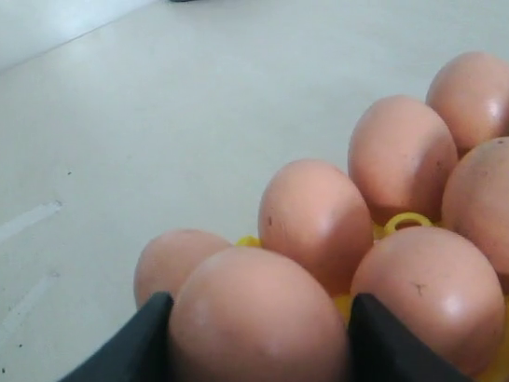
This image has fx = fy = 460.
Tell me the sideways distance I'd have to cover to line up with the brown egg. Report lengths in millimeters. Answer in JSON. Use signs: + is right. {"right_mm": -1}
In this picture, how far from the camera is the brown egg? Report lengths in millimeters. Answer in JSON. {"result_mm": 89}
